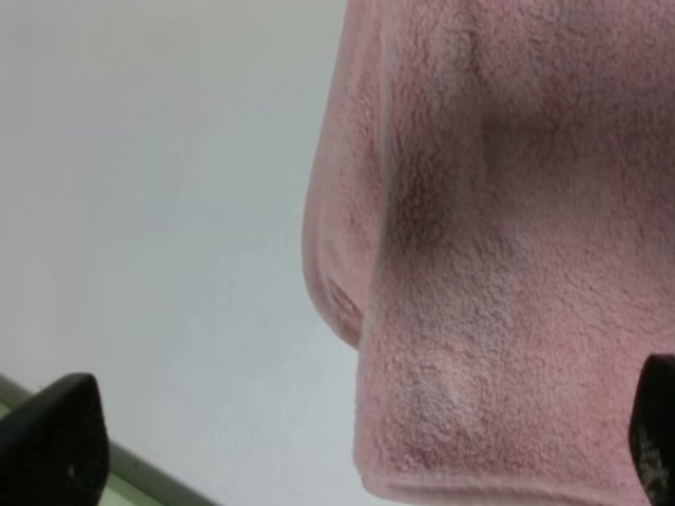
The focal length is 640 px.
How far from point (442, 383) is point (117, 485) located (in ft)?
0.323

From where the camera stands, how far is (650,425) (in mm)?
97

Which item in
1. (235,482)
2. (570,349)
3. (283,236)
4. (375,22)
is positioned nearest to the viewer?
(570,349)

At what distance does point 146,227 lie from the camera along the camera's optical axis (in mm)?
256

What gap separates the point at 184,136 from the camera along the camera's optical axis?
9.47 inches

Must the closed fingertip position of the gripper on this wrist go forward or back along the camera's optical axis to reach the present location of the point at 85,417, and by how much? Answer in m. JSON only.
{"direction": "back", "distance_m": 0.023}

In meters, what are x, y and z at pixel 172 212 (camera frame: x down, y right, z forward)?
(-0.018, -0.066, 0.250)

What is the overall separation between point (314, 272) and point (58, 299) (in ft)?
0.425

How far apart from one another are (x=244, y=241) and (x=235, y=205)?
0.014 m

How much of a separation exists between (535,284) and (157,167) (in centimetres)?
15.1

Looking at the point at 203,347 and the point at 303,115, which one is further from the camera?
the point at 203,347

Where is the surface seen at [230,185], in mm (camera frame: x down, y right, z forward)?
(-27, -41, 236)

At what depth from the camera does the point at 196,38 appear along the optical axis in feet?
0.755

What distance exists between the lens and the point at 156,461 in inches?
4.49

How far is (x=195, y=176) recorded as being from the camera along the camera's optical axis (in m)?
0.242

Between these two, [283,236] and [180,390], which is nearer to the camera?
[283,236]

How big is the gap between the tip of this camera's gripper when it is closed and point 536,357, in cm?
7.1

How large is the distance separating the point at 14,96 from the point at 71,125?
35mm

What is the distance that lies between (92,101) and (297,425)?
151mm

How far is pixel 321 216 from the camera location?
222 mm

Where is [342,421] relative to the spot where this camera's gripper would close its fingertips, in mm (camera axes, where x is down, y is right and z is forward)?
(30, -4, 111)

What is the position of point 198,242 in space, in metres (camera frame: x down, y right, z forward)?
(-0.006, -0.056, 0.247)

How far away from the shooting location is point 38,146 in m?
0.273

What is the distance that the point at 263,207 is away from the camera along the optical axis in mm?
232

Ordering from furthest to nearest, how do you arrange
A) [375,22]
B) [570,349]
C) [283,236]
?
[283,236], [375,22], [570,349]

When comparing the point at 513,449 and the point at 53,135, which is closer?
the point at 513,449

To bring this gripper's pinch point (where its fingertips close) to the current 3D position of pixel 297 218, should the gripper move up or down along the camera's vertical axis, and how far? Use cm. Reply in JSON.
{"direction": "up", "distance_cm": 4.4}
